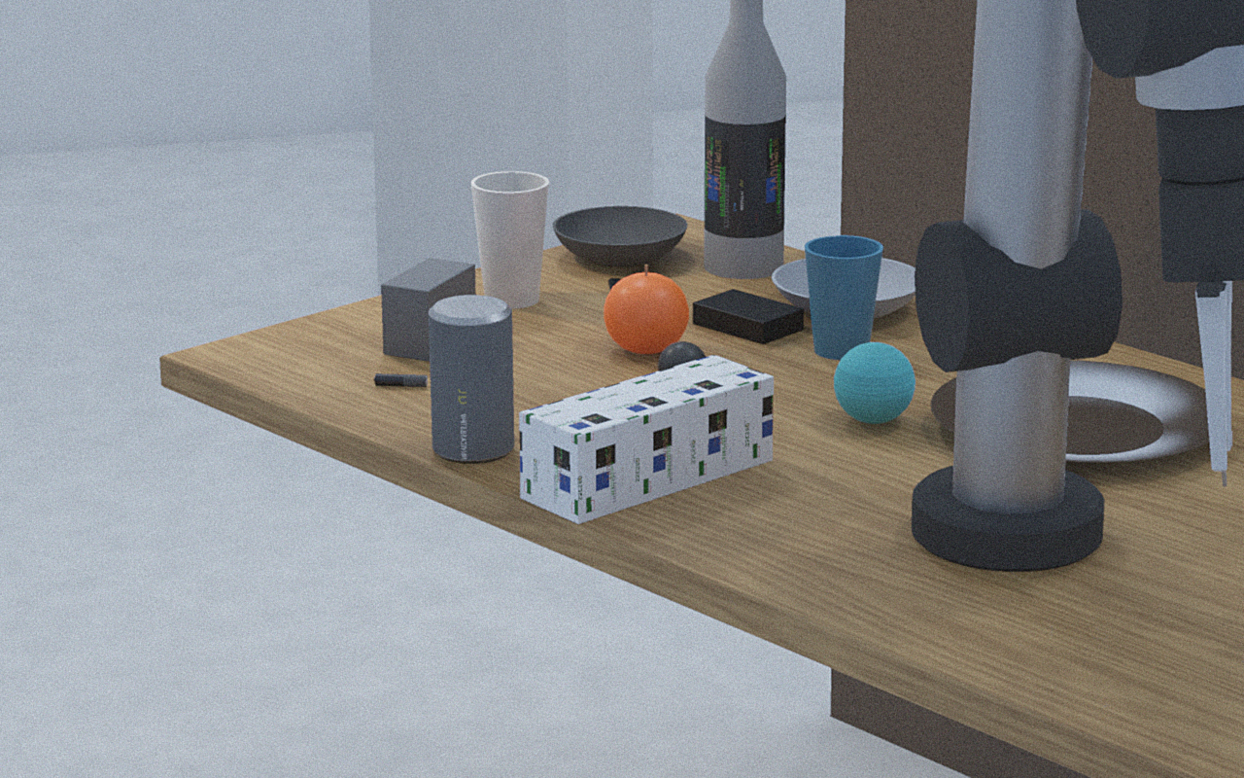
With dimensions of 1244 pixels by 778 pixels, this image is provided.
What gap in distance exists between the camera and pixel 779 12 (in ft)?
19.714

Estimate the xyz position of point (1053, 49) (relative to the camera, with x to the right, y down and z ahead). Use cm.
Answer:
(29.7, -23.3, 210.2)

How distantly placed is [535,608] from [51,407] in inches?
40.22

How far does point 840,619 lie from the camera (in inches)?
84.31

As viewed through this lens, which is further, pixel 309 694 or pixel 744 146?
pixel 309 694

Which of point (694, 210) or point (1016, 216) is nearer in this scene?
point (1016, 216)

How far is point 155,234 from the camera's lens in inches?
206.70

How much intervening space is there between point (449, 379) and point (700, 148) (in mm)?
3399

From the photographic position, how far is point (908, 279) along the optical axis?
2800mm

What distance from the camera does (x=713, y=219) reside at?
9.417 ft

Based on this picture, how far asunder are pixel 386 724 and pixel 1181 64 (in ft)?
6.054

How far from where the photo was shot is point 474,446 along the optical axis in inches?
95.22

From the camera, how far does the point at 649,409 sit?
7.663 feet

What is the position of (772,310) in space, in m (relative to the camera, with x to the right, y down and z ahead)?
(0.134, -0.070, 2.720)

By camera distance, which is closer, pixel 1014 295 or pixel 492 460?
pixel 1014 295

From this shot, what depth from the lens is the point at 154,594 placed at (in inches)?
149.85

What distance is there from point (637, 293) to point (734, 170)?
25.1 cm

